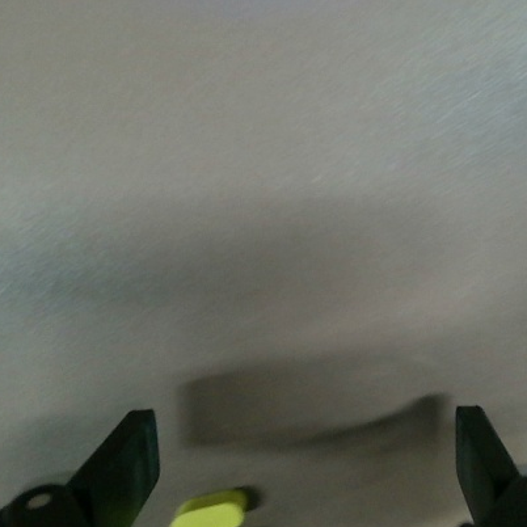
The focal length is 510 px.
Work out whether, in its camera frame, the gripper shifts up or down to point straight at the yellow letter seen at x=210, y=518. down
Left of the end effector or right of it, where's the yellow letter seen at x=210, y=518? left
